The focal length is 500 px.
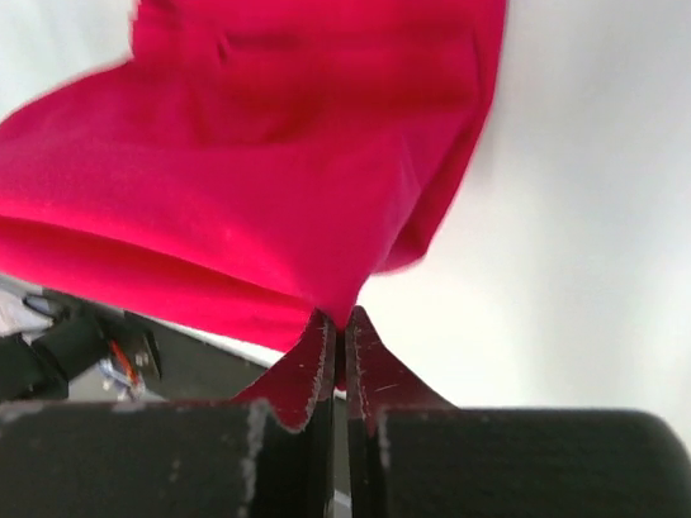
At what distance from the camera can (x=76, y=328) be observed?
0.541 m

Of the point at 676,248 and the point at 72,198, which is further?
the point at 676,248

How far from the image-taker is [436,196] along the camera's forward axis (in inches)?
9.41

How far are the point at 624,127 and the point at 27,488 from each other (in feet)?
0.735

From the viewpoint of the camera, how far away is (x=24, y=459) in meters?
0.032

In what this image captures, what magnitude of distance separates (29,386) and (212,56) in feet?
1.263

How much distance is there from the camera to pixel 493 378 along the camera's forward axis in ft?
0.971

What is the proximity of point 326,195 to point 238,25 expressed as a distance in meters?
0.148

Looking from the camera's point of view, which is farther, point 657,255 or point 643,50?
point 657,255

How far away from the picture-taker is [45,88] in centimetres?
40.9

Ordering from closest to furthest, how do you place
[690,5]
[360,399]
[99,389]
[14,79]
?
1. [360,399]
2. [690,5]
3. [14,79]
4. [99,389]

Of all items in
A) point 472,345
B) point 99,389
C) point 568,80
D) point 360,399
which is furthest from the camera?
point 99,389

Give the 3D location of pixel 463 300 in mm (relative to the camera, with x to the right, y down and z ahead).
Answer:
(67, 24, 282)

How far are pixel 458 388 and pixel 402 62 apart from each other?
0.199 meters

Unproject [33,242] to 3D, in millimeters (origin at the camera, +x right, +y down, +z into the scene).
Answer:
(-129, -7, 204)

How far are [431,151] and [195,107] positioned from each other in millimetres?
144

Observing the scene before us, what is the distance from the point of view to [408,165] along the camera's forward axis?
193 mm

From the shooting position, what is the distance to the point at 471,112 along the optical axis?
0.724 feet

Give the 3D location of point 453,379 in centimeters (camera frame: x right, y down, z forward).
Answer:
(6.8, 7.6, 31.5)

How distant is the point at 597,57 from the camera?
7.56 inches

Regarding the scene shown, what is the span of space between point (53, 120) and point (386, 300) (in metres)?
0.205

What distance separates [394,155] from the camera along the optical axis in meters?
0.193

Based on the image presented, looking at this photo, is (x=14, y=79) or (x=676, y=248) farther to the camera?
(x=14, y=79)
